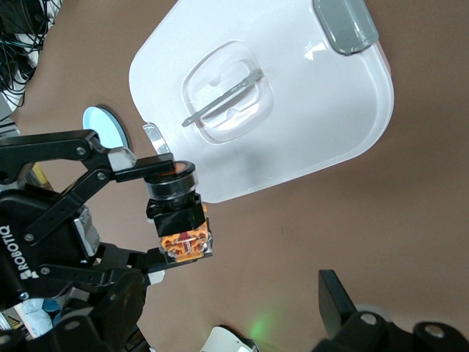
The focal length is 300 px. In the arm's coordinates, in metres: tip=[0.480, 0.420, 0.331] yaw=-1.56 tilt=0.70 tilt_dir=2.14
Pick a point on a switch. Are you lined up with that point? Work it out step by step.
Switch: pixel (180, 213)
Going straight down, the gripper lands at: (344, 159)
Offset right in the picture ≈ -0.091 m
Offset up in the picture ≈ -0.022 m
Picture right, in the arm's axes = (cos(yaw), sin(yaw)) = (cos(-1.56), sin(-1.56)) = (0.011, -1.000)
Picture up, in the arm's axes = (-sin(yaw), cos(yaw)) = (1.000, 0.011)
Move = offset right × picture right + offset up × picture up = -0.091 × (0.011, -1.000) + (-0.022) × (1.000, 0.011) = (-0.023, 0.091) m
New position = tip + move = (0.480, 0.420) + (-0.023, 0.091) = (0.457, 0.511) m
Distance to move = √((-0.023)² + 0.091²) = 0.094 m
Lined up (within 0.02 m)? 0.094 ≥ 0.02, so no
